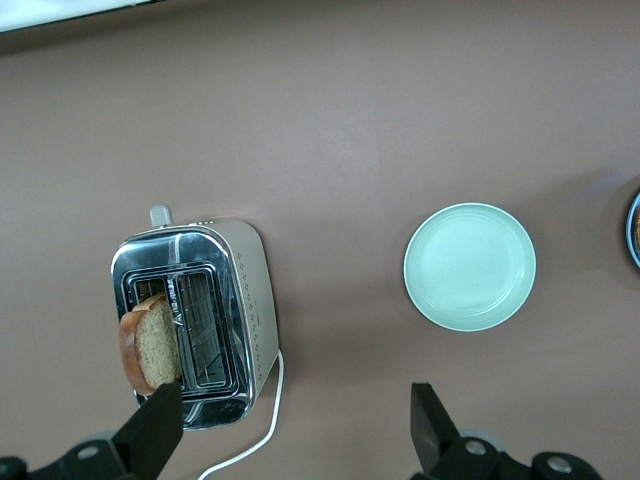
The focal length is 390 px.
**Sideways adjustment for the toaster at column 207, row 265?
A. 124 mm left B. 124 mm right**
A

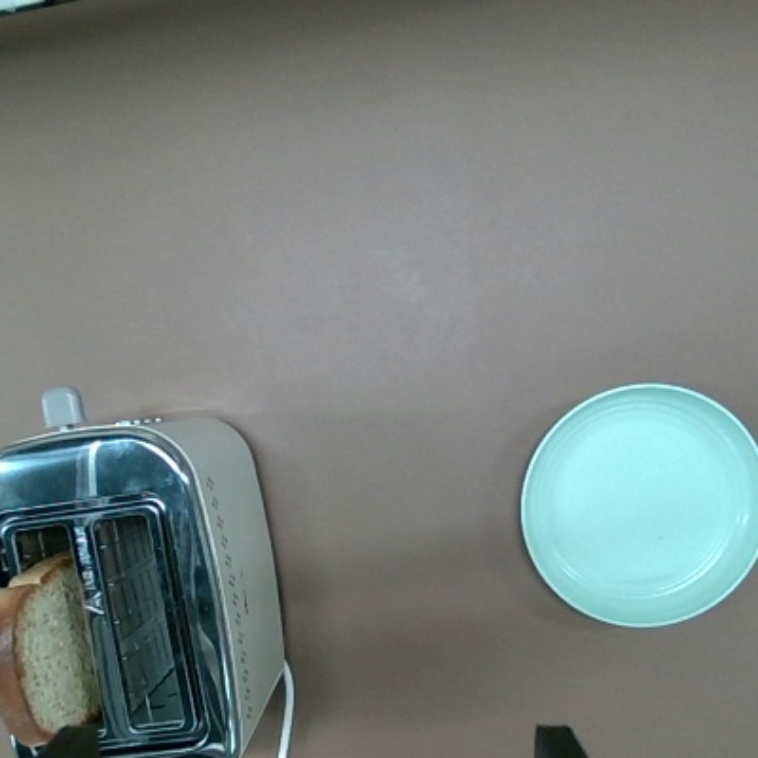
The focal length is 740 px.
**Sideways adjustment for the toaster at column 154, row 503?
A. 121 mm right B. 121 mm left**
B

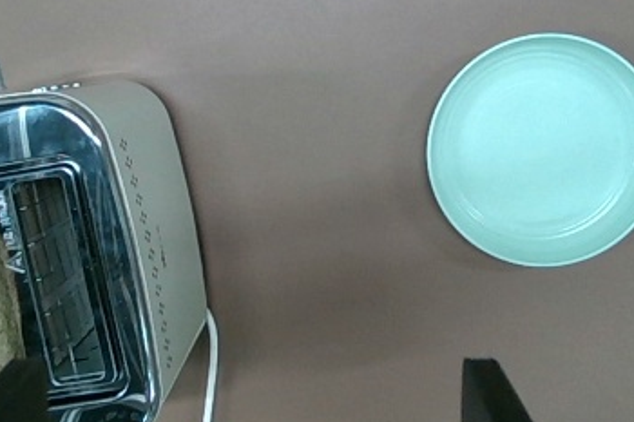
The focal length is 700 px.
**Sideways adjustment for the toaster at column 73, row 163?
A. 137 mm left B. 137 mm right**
A

